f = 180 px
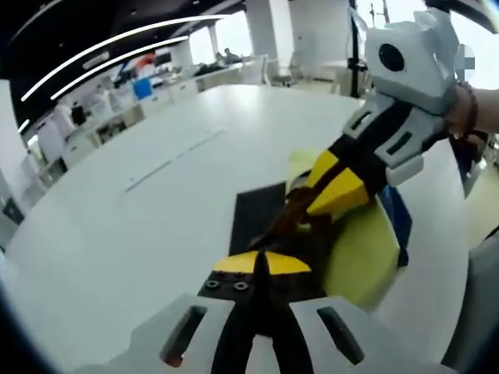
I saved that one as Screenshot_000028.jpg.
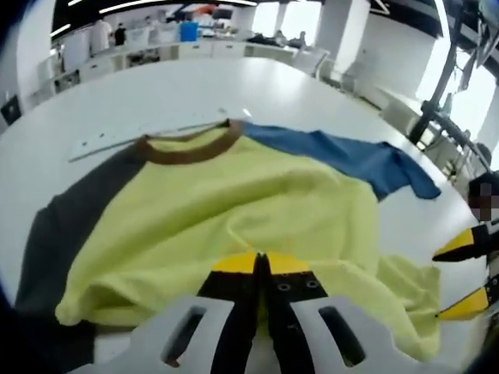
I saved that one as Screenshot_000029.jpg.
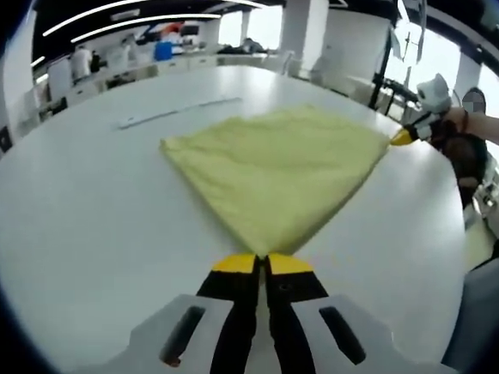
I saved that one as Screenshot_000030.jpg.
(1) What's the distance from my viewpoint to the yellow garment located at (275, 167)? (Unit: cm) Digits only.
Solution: 20.3
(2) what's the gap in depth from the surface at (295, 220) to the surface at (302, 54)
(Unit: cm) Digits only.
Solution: 305.2
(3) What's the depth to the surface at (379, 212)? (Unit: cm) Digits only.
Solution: 16.6
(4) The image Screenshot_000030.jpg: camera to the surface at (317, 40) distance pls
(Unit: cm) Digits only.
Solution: 301.2
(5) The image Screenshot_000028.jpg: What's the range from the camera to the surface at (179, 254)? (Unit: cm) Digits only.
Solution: 20.4
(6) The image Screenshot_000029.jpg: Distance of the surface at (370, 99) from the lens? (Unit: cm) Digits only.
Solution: 324.0
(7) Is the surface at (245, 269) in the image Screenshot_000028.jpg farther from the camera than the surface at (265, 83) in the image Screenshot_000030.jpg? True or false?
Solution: False.
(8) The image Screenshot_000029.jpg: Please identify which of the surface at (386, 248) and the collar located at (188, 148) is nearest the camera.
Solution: surface at (386, 248)
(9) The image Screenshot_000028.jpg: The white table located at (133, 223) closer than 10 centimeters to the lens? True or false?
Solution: False.
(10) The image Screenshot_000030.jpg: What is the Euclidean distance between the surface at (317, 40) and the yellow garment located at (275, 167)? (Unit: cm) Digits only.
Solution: 464.7
